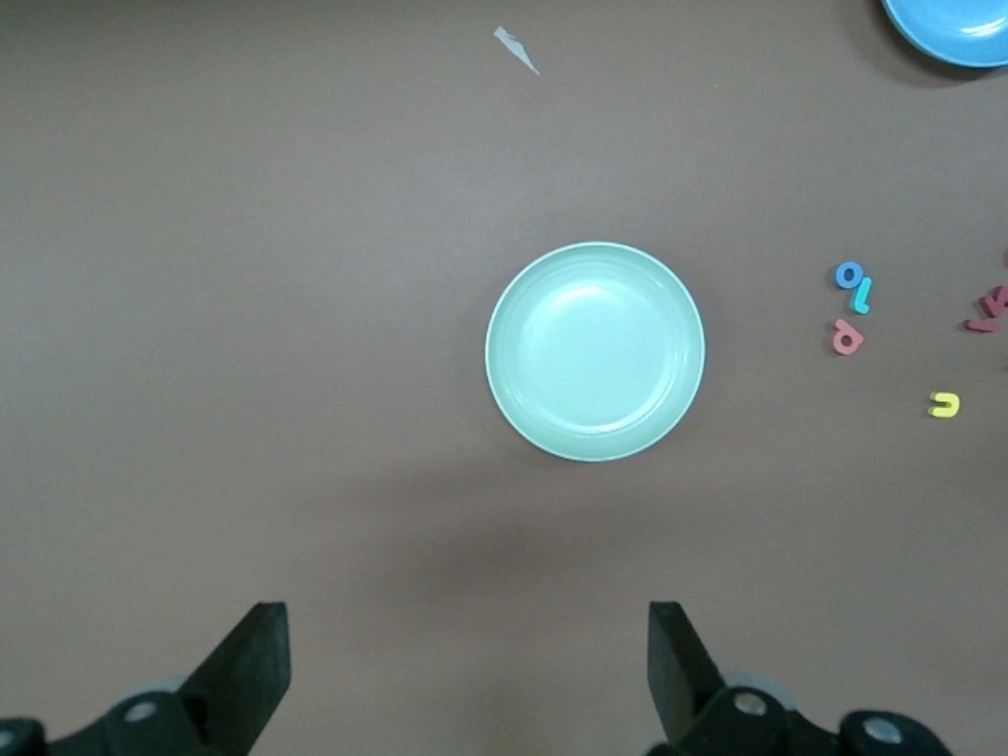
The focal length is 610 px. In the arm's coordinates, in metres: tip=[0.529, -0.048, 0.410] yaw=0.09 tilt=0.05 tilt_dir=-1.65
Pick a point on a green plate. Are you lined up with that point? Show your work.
Green plate: at (596, 329)
Where the gripper would land: (501, 392)
Error right in the picture ≈ 0.088 m
Error up in the picture ≈ 0.054 m
Picture right, in the arm's axes = (cos(yaw), sin(yaw)) = (cos(0.09), sin(0.09)) = (0.996, 0.090)
Picture up, in the arm's axes = (-sin(yaw), cos(yaw)) = (-0.090, 0.996)
Move = error right × picture right + error up × picture up = 0.088 × (0.996, 0.090) + 0.054 × (-0.090, 0.996) = (0.083, 0.062) m
Target = tip + move = (0.529, -0.048) + (0.083, 0.062) = (0.612, 0.014) m
Distance to move = √(0.083² + 0.062²) = 0.104 m
Lined up (within 0.02 m)? 0.104 ≥ 0.02, so no
